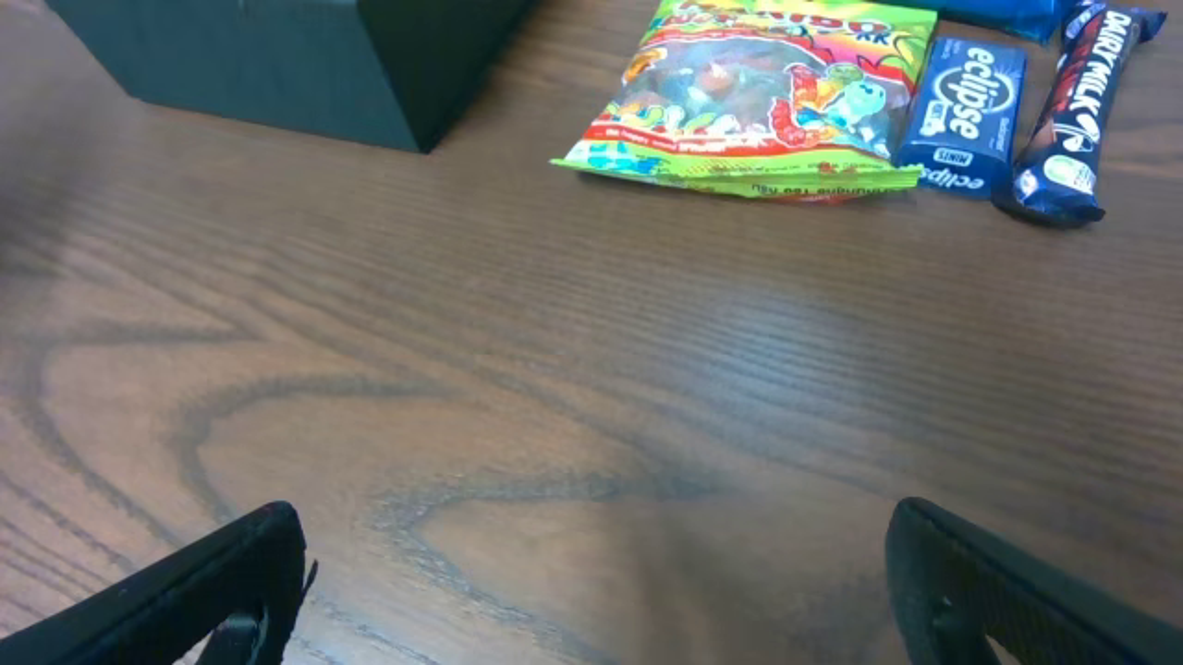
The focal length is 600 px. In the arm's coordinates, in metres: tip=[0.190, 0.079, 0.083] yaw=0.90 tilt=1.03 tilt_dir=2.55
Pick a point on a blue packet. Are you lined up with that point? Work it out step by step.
Blue packet: pixel (958, 137)
Going straight down, the gripper lands at: (625, 632)
Gap right in the picture ≈ 0.134 m
Gap up in the picture ≈ 0.168 m
Picture right, in the arm's axes = (cos(yaw), sin(yaw)) = (cos(0.90), sin(0.90)) = (0.622, 0.783)
Picture up, in the arm's axes = (-sin(yaw), cos(yaw)) = (-0.783, 0.622)
Move = gap right × picture right + gap up × picture up = 0.134 × (0.622, 0.783) + 0.168 × (-0.783, 0.622) = (-0.048, 0.209) m
Goal = tip + move = (0.190, 0.079) + (-0.048, 0.209) = (0.142, 0.288) m
Distance to move = √((-0.048)² + 0.209²) = 0.214 m
Lined up (within 0.02 m)? 0.214 ≥ 0.02, so no
